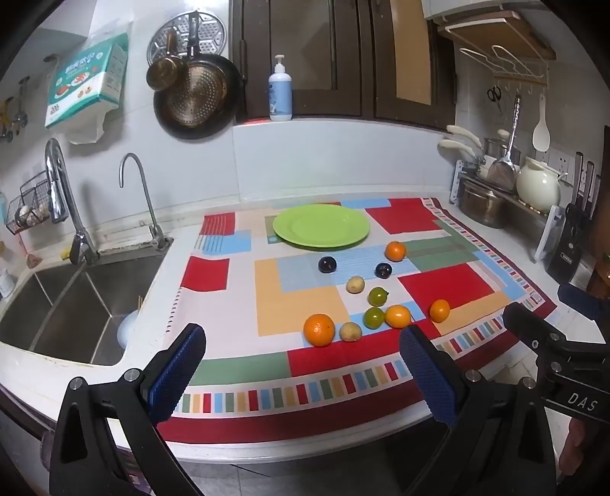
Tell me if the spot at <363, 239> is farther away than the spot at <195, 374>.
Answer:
Yes.
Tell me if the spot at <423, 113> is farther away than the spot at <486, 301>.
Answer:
Yes.
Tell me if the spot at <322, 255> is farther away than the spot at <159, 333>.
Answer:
Yes.
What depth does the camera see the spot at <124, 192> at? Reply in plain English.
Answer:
From the viewpoint of this photo, the spot at <124, 192> is 50.8 centimetres away.
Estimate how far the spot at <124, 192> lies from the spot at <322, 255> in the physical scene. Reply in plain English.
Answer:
The distance of the spot at <322, 255> from the spot at <124, 192> is about 57.9 centimetres.
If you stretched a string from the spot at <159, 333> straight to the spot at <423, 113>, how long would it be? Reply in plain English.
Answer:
In the real scene, the spot at <159, 333> and the spot at <423, 113> are separated by 91.6 centimetres, point to point.
